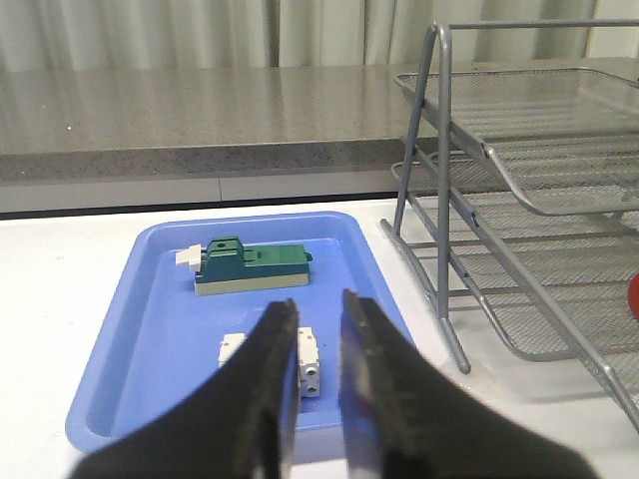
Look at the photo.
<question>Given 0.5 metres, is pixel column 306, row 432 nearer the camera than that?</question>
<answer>yes</answer>
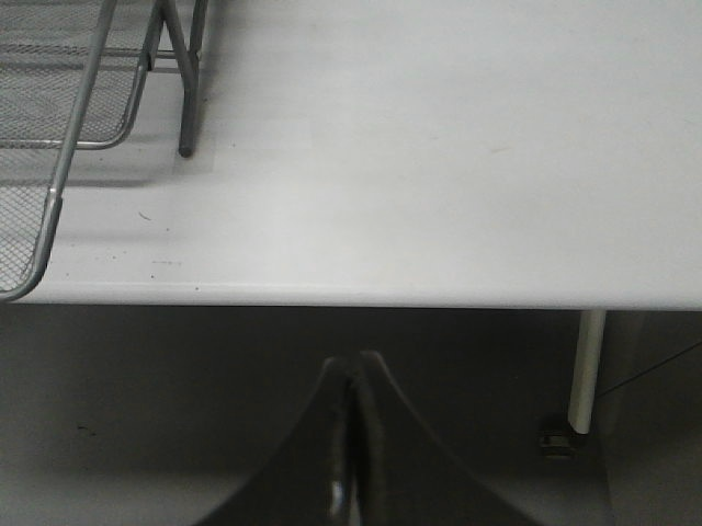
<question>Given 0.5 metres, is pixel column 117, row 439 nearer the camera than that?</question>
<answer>no</answer>
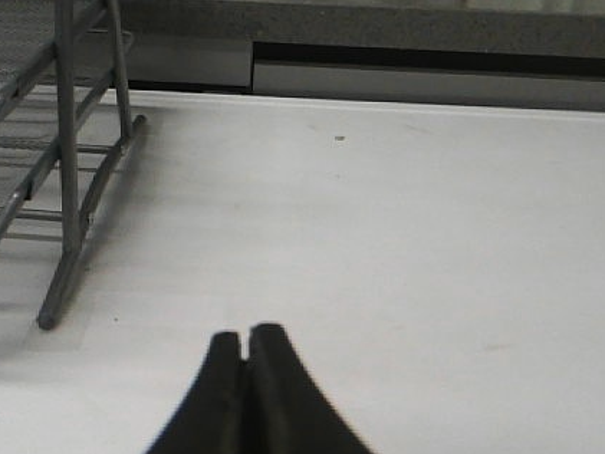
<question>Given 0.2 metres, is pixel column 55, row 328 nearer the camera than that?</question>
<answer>no</answer>
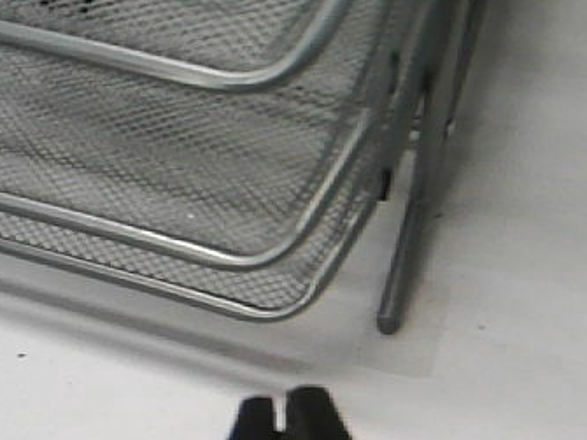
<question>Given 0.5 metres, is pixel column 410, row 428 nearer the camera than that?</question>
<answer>yes</answer>
